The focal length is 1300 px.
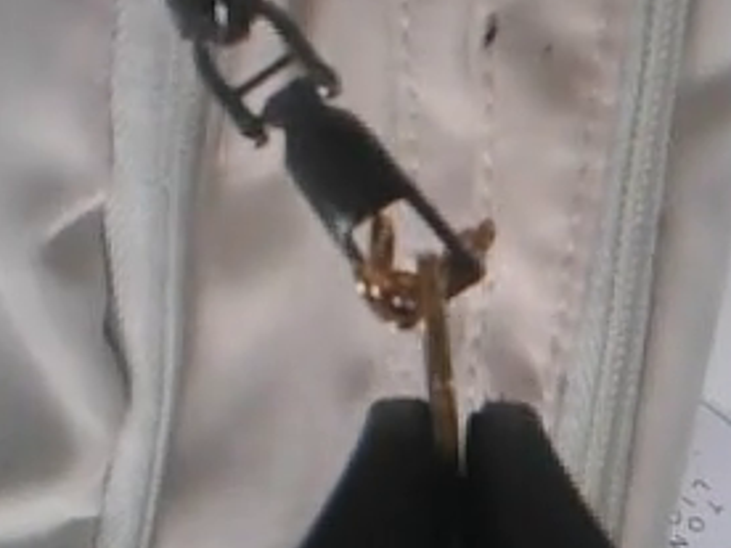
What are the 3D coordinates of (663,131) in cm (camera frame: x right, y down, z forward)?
(3.4, -1.6, 14.6)

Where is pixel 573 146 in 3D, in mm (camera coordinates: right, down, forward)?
(23, -14, 143)

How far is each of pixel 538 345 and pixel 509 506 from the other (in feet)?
0.198

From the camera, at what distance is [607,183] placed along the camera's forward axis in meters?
0.143

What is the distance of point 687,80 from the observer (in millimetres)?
147

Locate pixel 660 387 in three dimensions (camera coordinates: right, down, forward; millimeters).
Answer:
(37, 14, 162)

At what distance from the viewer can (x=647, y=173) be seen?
0.146 meters

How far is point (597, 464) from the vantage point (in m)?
0.159

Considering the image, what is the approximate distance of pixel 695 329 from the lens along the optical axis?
0.534 feet

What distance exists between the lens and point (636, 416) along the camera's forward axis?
160mm

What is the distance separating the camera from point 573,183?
144 millimetres

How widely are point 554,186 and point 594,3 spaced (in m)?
0.021

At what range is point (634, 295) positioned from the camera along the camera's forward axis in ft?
0.496

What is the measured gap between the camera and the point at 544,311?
0.152 metres
